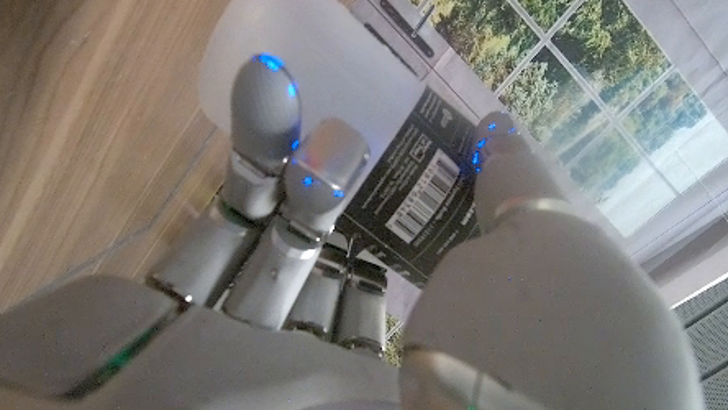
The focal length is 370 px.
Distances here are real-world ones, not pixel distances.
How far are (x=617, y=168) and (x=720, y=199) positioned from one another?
0.680 ft

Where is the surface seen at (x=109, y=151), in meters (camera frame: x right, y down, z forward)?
(-0.218, -0.040, 0.329)

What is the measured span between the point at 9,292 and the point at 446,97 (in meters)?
0.665

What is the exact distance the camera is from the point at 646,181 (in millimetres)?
707

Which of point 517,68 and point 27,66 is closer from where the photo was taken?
point 27,66

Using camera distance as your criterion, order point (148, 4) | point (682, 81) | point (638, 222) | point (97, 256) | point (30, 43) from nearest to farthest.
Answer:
point (30, 43) < point (148, 4) < point (97, 256) < point (682, 81) < point (638, 222)

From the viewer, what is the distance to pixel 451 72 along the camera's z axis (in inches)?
27.64

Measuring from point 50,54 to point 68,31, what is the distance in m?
0.015

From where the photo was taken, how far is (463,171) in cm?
12.1

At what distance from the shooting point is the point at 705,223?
27.99 inches

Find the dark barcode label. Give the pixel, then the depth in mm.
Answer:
(423, 181), 122 mm

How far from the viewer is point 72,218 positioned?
1.161 feet

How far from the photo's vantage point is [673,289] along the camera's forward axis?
2.428ft

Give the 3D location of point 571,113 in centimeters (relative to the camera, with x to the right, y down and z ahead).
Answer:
(39.0, -15.5, 69.4)

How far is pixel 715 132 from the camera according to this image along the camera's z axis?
0.664 meters

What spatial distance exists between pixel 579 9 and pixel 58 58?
0.724 metres

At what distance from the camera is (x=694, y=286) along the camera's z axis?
2.395 ft

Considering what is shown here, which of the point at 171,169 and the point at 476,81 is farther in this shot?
the point at 476,81
